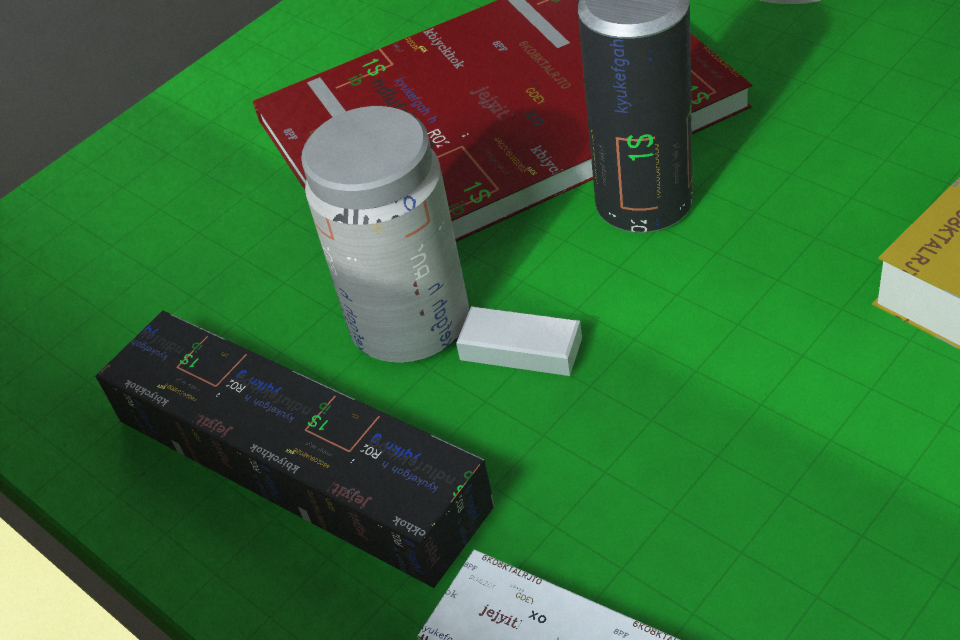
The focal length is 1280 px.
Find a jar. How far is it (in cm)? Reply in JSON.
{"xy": [386, 232], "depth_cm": 57.6}
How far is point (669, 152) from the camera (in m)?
0.646
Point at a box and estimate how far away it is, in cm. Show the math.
Pixel: (302, 445)
Opposite edges: (265, 497), (324, 385)
Apparent size = √((324 − 265)² + (497 − 385)²) = 127 px
True size ≈ 5.9 cm
Distance from the camera = focal length × true size / apparent size = 1280 × 5.9 / 127 = 59.5 cm
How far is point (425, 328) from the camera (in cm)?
62.7
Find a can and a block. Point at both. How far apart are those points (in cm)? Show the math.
Can: pixel (638, 110), depth ≈ 62.3 cm
Block: pixel (520, 340), depth ≈ 62.7 cm
Difference in the image plane ≈ 12.6 cm
Depth difference = 62.7 − 62.3 = 0.4 cm
Total distance = √(difference in the image plane² + depth difference²) = √(12.6² + 0.4²) = 12.6 cm
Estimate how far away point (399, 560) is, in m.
0.557
